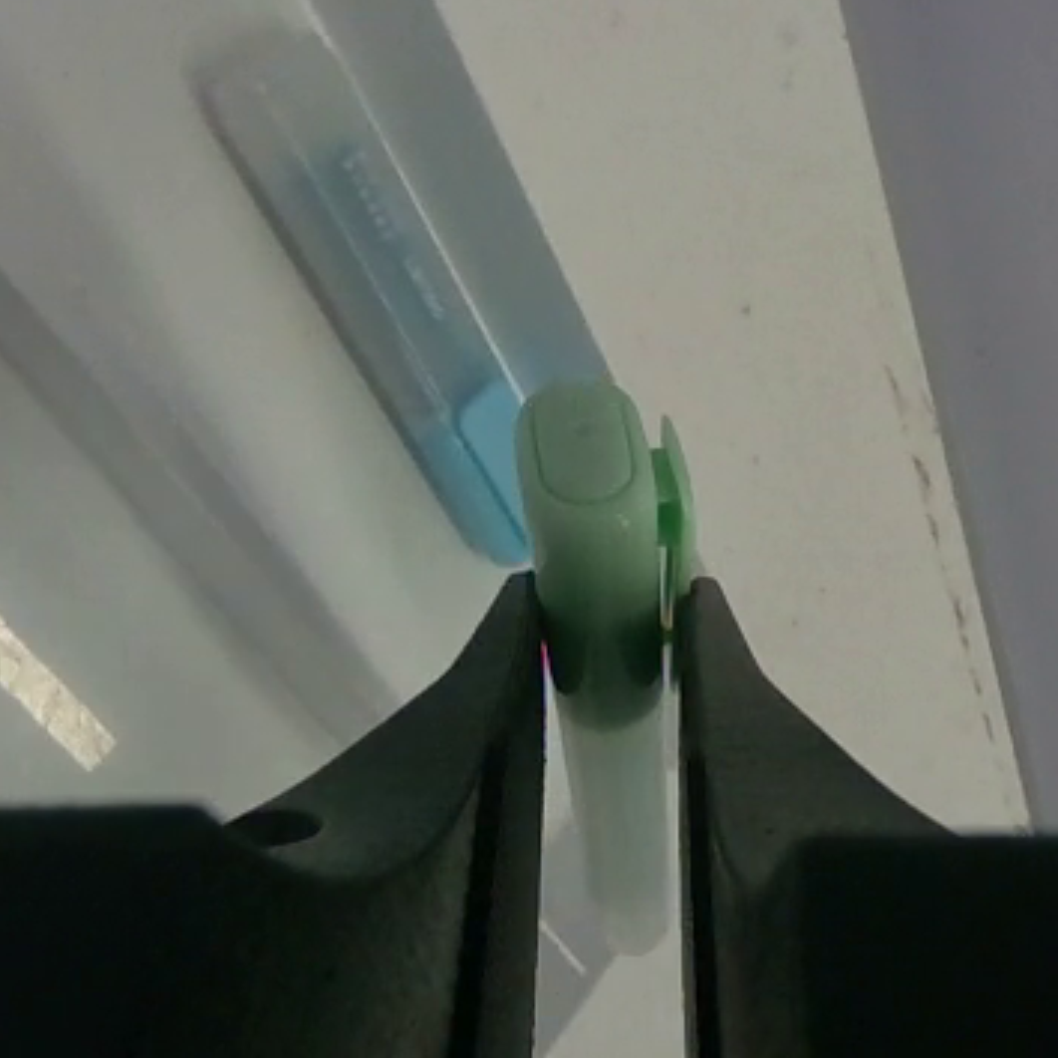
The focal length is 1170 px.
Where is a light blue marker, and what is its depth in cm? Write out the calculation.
Location: (372, 255)
Edges: (337, 332), (448, 273)
Apparent span = √((448 − 337)² + (332 − 273)²) = 126 px
Physical span ≈ 2.4 cm
Distance from the camera = focal length × physical span ÷ apparent span = 1170 × 2.4 ÷ 126 = 22.3 cm
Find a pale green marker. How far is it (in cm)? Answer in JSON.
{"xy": [599, 512], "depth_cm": 11.9}
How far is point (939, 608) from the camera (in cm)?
44.3
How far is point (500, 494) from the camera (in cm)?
24.6
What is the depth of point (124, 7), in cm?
18.5
